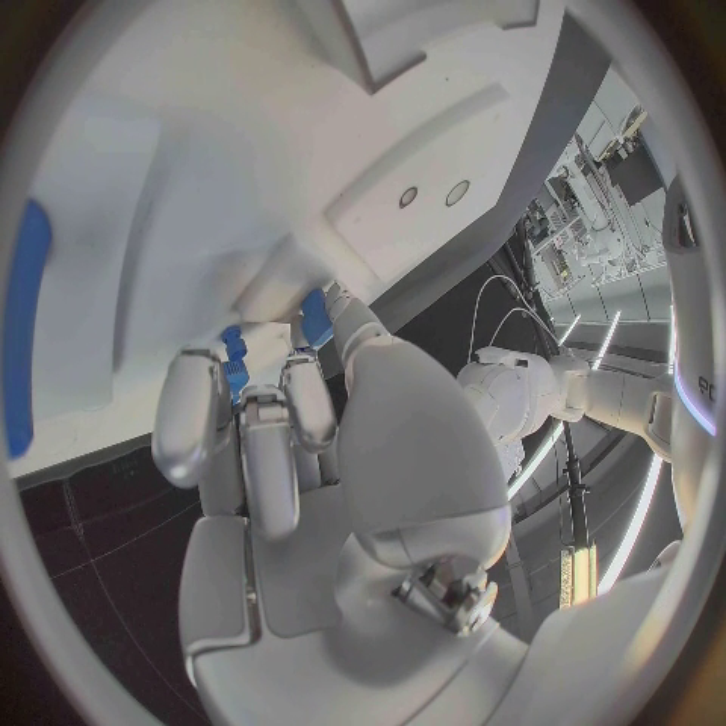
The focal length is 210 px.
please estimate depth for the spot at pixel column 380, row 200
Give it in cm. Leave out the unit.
9.0
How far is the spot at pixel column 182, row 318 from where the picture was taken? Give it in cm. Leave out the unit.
7.9
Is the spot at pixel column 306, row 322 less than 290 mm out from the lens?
Yes
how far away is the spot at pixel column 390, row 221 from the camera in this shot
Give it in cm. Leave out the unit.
11.1
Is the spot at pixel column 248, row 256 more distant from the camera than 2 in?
Yes
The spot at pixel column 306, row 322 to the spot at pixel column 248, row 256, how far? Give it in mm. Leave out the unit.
54
